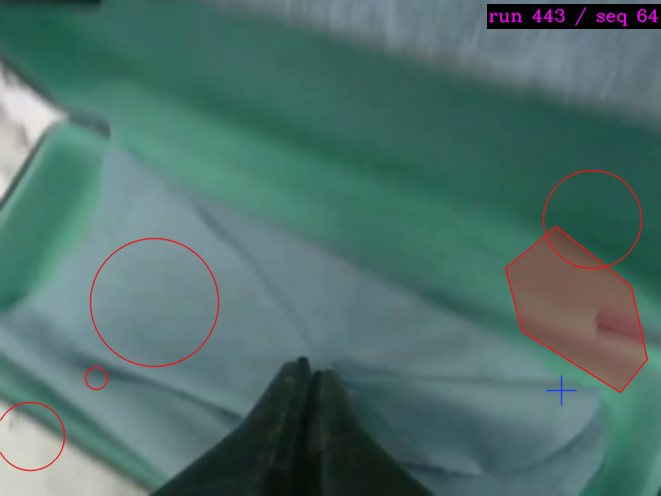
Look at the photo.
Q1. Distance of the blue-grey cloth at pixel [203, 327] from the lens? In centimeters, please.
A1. Looking through the camera, the blue-grey cloth at pixel [203, 327] is about 16.9 centimetres away.

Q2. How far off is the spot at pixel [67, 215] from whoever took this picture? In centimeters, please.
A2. In camera coordinates, the spot at pixel [67, 215] has a depth of 18.7 centimetres.

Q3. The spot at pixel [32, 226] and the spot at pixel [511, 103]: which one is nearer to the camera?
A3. Of the spot at pixel [32, 226] and the spot at pixel [511, 103], the lower depth value goes to the spot at pixel [511, 103].

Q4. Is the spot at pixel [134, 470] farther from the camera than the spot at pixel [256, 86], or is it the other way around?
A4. Between the spot at pixel [256, 86] and the spot at pixel [134, 470], the one that lies farther from the camera is the spot at pixel [134, 470].

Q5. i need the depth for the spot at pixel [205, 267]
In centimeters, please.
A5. In camera coordinates, the spot at pixel [205, 267] has a depth of 17.2 centimetres.

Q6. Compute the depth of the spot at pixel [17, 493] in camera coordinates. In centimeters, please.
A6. Seen from the camera, the spot at pixel [17, 493] lies at a depth of 18.5 centimetres.

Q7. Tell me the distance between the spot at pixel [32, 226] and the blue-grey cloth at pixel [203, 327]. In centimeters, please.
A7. The blue-grey cloth at pixel [203, 327] lies at a distance from the spot at pixel [32, 226] of about 5.3 centimetres.

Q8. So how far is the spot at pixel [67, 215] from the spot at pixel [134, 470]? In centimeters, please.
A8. From the spot at pixel [67, 215] to the spot at pixel [134, 470] it is 6.7 centimetres.

